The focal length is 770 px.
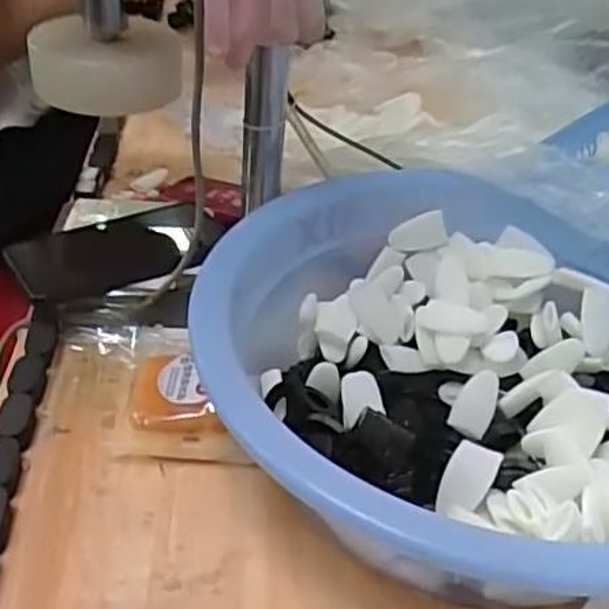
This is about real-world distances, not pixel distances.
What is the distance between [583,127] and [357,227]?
0.265m

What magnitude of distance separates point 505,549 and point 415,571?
0.081 m

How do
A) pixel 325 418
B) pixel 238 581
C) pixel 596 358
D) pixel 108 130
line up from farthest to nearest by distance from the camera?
pixel 108 130 → pixel 596 358 → pixel 325 418 → pixel 238 581

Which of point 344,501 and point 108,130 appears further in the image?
point 108,130

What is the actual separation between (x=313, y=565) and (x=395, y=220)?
27.1cm

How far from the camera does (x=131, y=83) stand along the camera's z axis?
0.484 meters

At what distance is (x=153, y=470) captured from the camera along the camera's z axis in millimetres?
475

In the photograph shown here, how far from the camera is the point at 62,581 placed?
0.407 m

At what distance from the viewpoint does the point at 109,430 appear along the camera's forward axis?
19.74 inches

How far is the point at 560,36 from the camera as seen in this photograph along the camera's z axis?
3.586 ft

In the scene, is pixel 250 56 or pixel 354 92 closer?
pixel 250 56

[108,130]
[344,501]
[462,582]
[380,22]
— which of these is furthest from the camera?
[380,22]

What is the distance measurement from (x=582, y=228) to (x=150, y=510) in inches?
13.55

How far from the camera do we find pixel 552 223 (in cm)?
54.8

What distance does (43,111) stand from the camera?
0.862 metres

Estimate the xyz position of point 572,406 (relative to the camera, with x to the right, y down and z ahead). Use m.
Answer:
(0.165, 0.063, 0.473)

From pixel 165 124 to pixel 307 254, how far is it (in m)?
0.403

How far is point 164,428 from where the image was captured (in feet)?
1.534

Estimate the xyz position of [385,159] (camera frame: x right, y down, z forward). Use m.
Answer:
(0.065, -0.116, 0.619)

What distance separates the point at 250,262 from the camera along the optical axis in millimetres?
535

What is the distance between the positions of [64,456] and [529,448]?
29.3 centimetres

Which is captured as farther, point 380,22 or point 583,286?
point 380,22

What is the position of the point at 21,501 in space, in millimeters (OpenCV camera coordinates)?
(-166, 116, 447)
